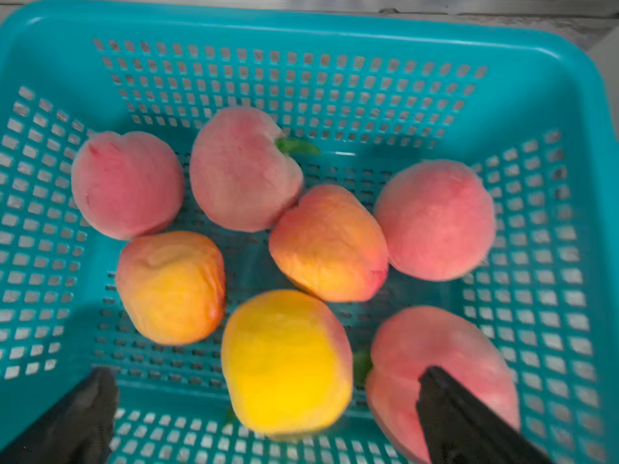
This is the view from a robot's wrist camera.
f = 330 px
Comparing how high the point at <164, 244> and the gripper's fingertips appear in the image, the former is higher.
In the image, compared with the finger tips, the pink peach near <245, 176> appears higher.
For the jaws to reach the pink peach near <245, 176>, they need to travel 1 in to the left, 0 in up and 5 in forward.
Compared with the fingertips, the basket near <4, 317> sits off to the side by 7 in to the left.
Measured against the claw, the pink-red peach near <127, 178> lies left.
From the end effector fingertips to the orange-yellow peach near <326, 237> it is 4 in.
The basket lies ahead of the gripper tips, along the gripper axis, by 4 in.
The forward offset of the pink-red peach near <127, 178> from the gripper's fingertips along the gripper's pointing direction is 5 in.
